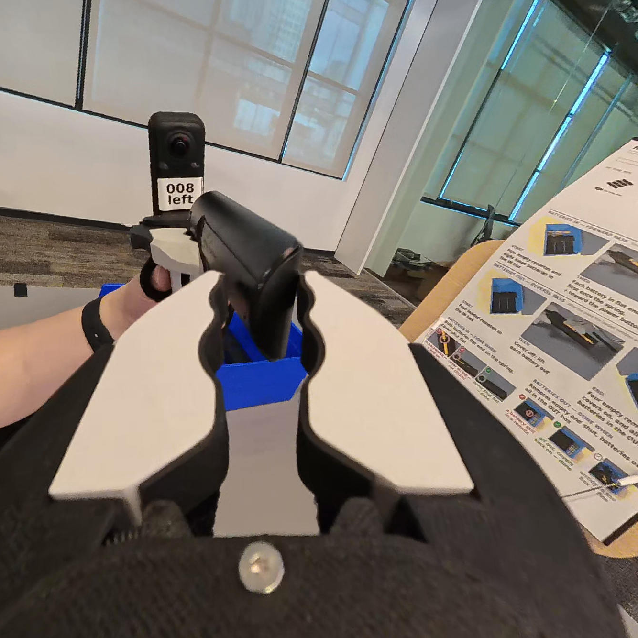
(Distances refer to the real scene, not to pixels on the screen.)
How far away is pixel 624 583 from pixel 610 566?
5.7 cm

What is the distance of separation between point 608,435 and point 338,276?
10.444ft

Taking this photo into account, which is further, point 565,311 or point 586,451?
point 565,311

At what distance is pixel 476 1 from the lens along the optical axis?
113.35 inches

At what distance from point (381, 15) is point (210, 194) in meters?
3.676

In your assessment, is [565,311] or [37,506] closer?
[37,506]

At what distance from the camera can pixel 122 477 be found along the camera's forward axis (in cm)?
6.2

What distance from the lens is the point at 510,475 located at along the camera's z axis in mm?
72

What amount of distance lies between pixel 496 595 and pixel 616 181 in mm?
648

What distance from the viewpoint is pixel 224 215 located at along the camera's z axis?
6.86 inches

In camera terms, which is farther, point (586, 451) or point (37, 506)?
point (586, 451)

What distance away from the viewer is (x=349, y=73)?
3.138 m

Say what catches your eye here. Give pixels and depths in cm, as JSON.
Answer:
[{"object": "slanted instruction board", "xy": [577, 336], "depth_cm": 48.9}, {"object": "blue bin", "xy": [260, 386], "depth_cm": 56.8}, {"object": "remote", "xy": [245, 257], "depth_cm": 13.7}]

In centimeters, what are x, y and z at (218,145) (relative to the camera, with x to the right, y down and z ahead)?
(-80.8, -136.6, 285.1)

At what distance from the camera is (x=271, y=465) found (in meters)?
0.521

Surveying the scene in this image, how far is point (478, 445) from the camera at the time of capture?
77 millimetres

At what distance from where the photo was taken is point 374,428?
7.7cm

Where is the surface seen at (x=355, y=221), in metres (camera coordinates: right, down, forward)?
(0.312, -0.973, 3.828)
